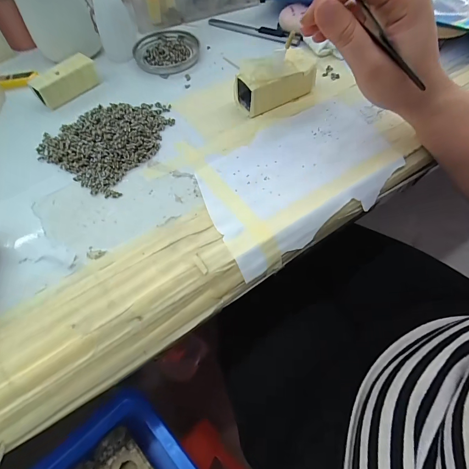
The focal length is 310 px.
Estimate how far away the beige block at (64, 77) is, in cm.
32.9
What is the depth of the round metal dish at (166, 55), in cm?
37.6
